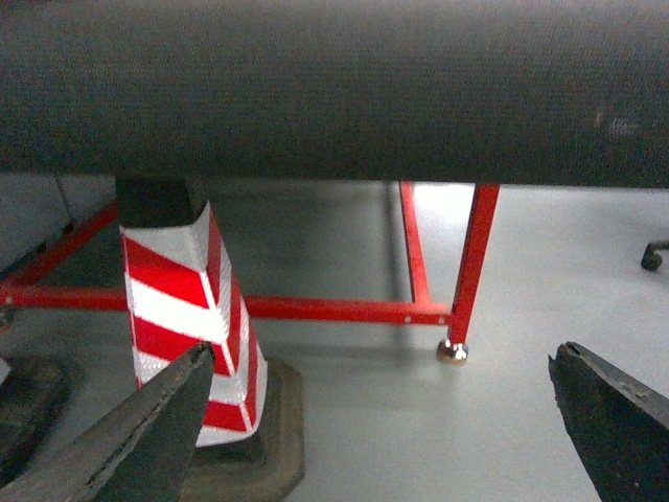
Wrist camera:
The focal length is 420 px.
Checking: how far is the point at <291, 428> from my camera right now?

The point at <291, 428> sits about 86.4 centimeters away.

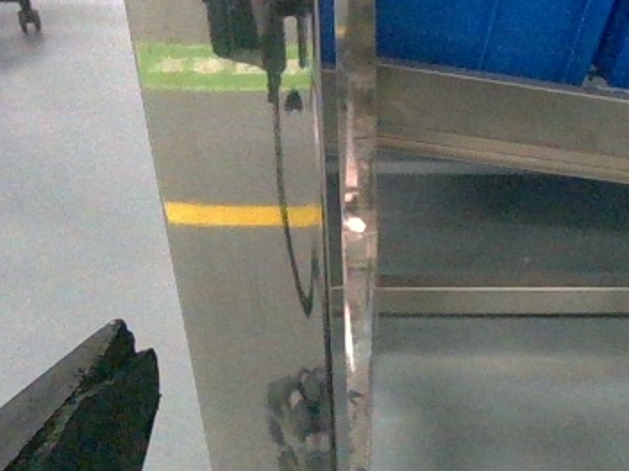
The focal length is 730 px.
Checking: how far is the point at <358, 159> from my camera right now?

The point at <358, 159> sits about 71.1 centimeters away.

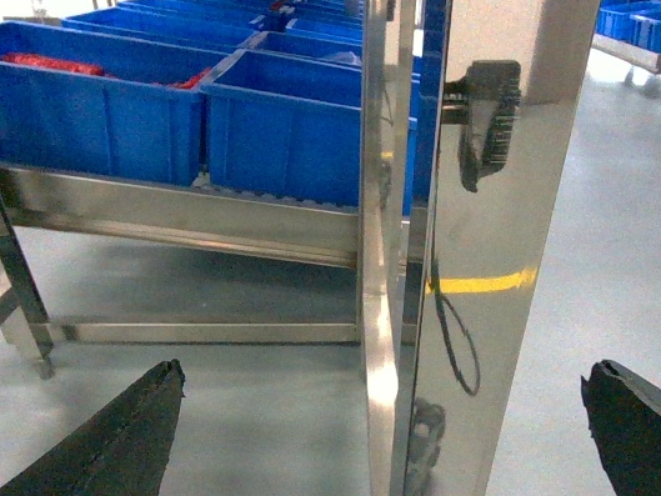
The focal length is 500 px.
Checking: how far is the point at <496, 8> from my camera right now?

The point at <496, 8> sits about 12.9 centimeters away.

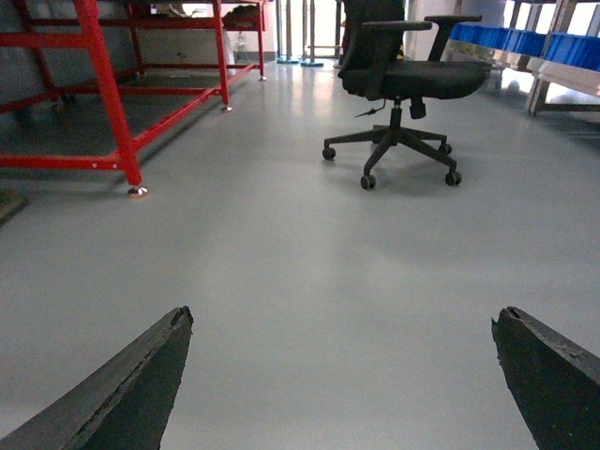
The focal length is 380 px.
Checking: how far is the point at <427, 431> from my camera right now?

The point at <427, 431> sits about 67.2 centimeters away.

